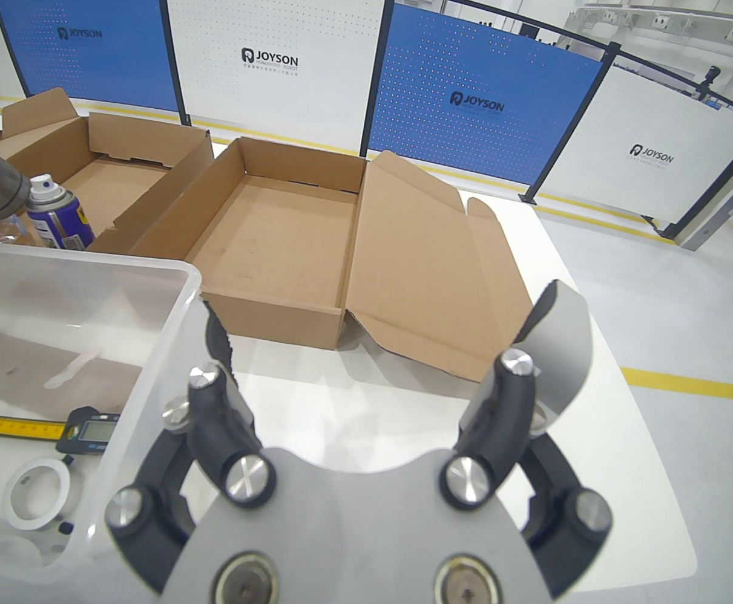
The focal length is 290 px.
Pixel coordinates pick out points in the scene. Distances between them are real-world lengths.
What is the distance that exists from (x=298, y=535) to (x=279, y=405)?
232 mm

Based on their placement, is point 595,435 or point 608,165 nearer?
point 595,435

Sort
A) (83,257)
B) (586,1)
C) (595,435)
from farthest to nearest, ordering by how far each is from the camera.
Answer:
(586,1)
(595,435)
(83,257)

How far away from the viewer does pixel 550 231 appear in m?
2.070

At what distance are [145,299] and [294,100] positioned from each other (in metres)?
2.378

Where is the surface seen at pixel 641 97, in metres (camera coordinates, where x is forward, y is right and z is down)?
(1.749, 1.874, -1.379)

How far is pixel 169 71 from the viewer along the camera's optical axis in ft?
6.327

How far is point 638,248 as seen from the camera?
7.082 feet

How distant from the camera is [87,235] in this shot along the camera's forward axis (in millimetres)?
279

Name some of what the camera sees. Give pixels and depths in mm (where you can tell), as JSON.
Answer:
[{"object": "bin", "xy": [176, 292]}, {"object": "open cardboard box", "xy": [285, 233], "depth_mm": 412}]

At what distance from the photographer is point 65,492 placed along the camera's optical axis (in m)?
0.185

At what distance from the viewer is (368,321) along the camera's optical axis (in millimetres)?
261

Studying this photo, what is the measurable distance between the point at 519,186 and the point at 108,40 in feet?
11.036

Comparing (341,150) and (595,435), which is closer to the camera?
(595,435)

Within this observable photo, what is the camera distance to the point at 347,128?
217.3 centimetres

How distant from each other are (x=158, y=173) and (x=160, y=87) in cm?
248.7

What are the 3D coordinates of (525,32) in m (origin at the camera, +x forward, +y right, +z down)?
(1.692, 1.039, -1.750)

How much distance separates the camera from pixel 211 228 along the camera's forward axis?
0.392 metres
